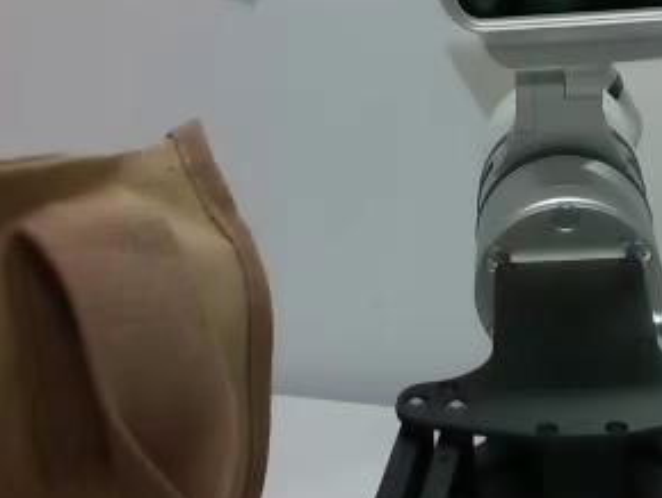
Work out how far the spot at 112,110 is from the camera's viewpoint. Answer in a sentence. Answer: The camera is separated from the spot at 112,110 by 95.8 centimetres.
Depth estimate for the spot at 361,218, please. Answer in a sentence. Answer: Relative to the camera, the spot at 361,218 sits at a depth of 94.0 centimetres.
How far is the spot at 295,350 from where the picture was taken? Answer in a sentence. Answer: Measured from the camera, the spot at 295,350 is 96.6 centimetres away.
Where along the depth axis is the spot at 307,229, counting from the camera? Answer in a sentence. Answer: The spot at 307,229 is at a depth of 94.8 centimetres.
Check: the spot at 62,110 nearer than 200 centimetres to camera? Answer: yes
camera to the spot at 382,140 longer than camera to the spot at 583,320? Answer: yes
